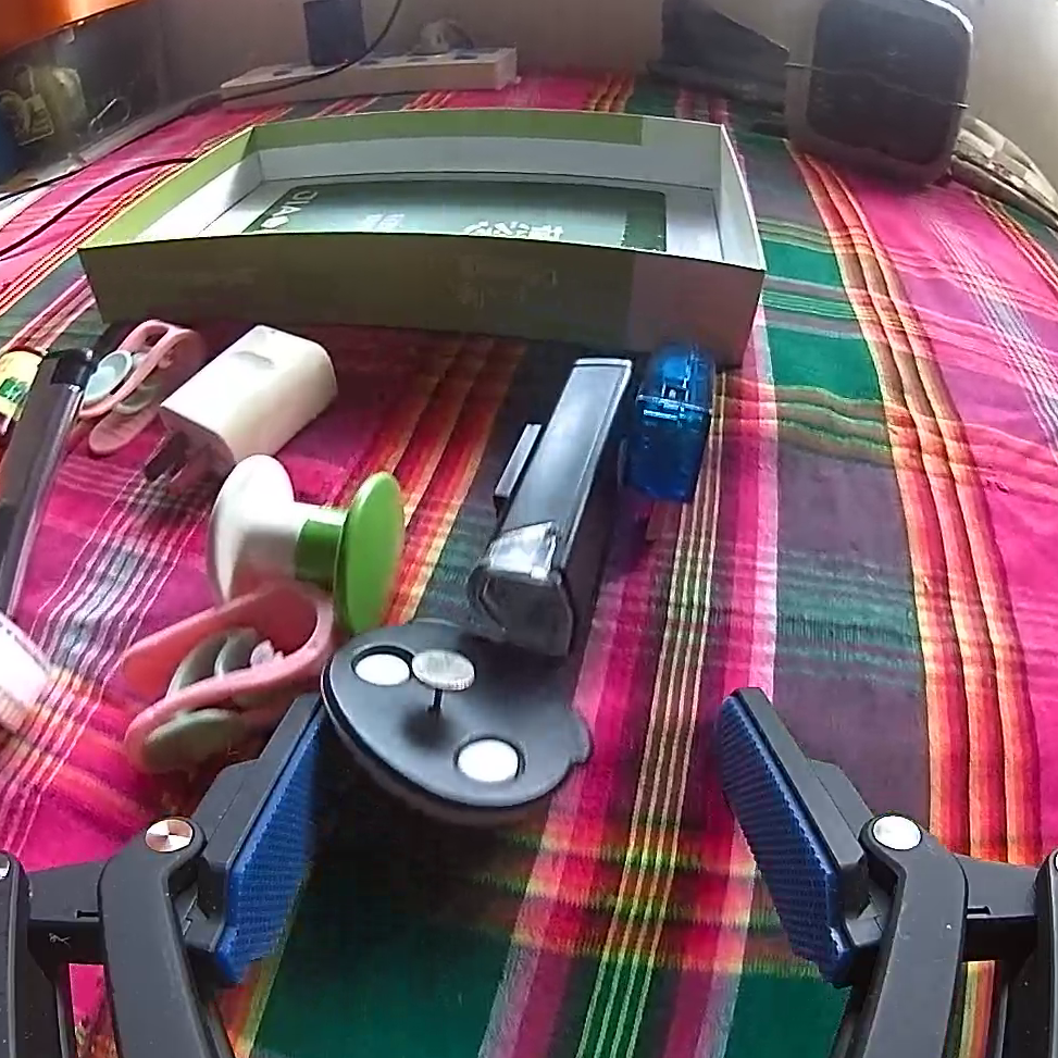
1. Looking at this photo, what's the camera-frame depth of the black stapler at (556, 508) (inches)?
approximately 4.9 in
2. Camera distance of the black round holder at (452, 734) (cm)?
approximately 10.2 cm
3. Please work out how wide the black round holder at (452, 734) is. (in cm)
approximately 4.3 cm
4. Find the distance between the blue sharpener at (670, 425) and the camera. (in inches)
approximately 5.1 in
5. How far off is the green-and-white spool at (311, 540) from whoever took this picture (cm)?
approximately 12.2 cm
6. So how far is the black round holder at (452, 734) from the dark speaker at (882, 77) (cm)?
approximately 42.6 cm
